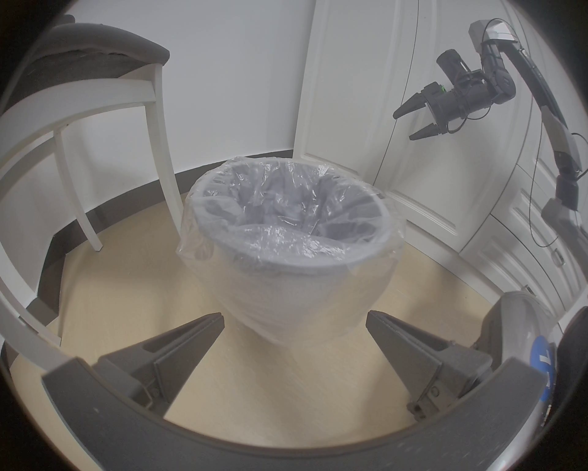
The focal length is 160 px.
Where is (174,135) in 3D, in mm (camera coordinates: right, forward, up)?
(-437, 428, 365)

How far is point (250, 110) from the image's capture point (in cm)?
59.8

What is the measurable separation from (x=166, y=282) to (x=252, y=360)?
0.257m

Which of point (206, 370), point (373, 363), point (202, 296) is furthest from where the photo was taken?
point (202, 296)

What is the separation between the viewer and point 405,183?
45.9 centimetres

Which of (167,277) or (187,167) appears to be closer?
(167,277)

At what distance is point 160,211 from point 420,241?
3.254ft

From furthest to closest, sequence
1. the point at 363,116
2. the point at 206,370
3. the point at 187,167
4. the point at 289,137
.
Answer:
the point at 289,137 → the point at 187,167 → the point at 363,116 → the point at 206,370

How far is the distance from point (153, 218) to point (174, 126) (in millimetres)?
339

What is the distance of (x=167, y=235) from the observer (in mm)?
399

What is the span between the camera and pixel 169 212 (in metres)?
0.476

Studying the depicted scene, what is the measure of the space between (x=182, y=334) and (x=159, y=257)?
414mm

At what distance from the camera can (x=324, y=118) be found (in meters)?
0.518

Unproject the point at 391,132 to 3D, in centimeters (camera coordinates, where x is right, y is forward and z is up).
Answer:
(30.8, 39.5, 32.6)

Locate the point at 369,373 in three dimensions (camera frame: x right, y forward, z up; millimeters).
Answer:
(139, 217, -255)

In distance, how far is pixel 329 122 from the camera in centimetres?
51.3

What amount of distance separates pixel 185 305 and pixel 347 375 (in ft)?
1.113

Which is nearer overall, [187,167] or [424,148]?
[424,148]

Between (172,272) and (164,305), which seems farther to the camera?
(172,272)

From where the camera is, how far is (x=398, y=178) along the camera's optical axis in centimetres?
46.5

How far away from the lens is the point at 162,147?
0.211m

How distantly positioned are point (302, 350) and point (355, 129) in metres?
0.650

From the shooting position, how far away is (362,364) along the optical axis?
229mm
